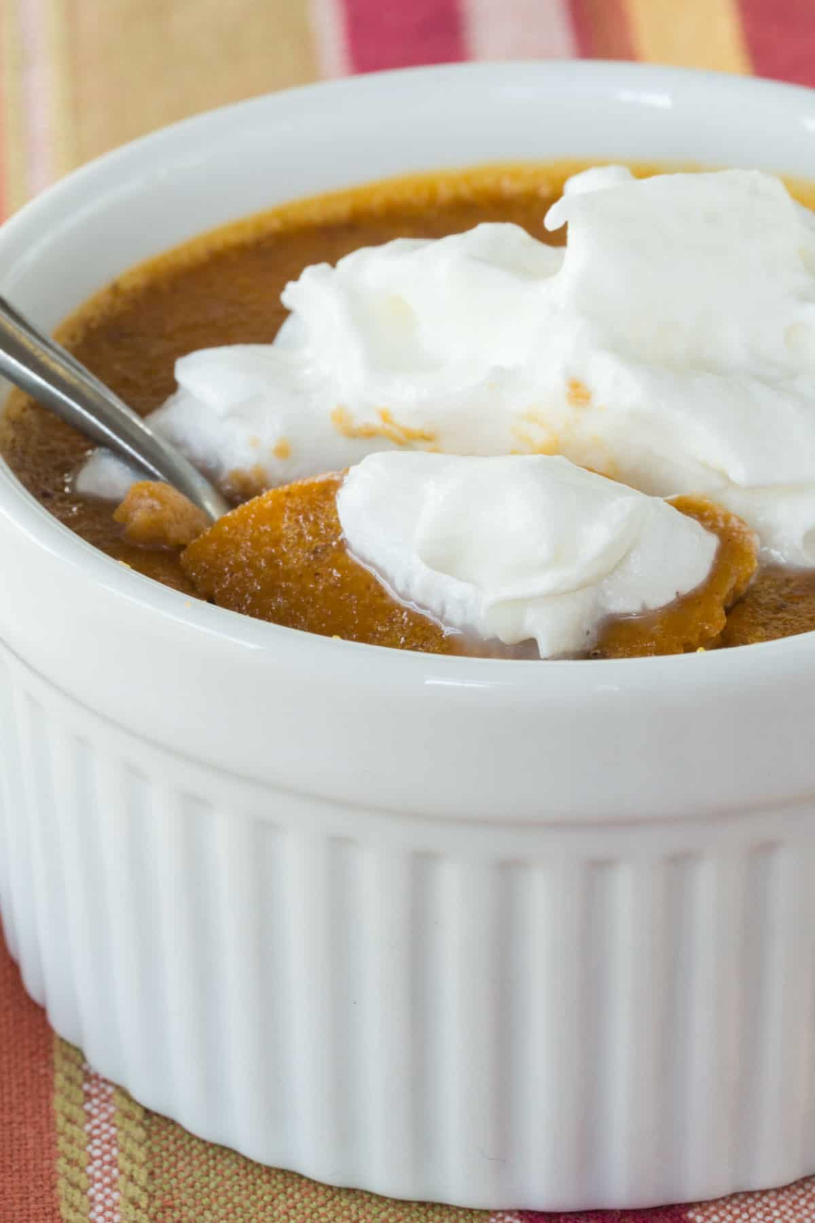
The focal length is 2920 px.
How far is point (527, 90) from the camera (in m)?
0.34
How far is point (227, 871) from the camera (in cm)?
24.8
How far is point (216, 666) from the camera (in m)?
0.24
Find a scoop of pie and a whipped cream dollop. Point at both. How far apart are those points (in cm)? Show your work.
Scoop of pie: pixel (358, 607), depth ≈ 25.5 cm
Whipped cream dollop: pixel (517, 543), depth ≈ 25.1 cm
Difference in the image plane ≈ 1.5 cm
Depth difference = 25.5 - 25.1 = 0.4 cm
Straight-line distance = √(difference in the image plane² + depth difference²) = √(1.5² + 0.4²) = 1.6 cm
